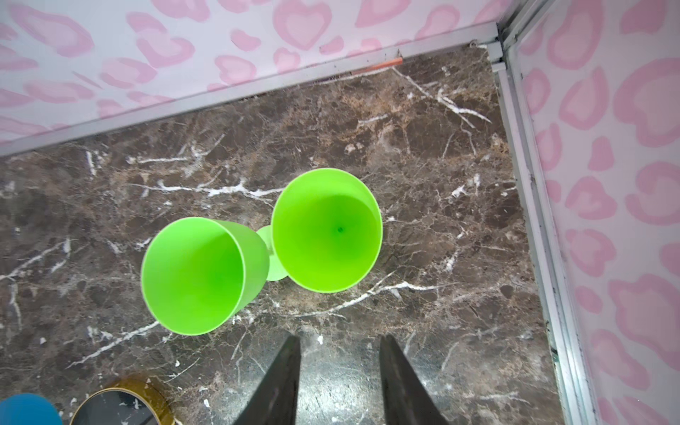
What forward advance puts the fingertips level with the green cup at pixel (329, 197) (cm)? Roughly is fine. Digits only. 14
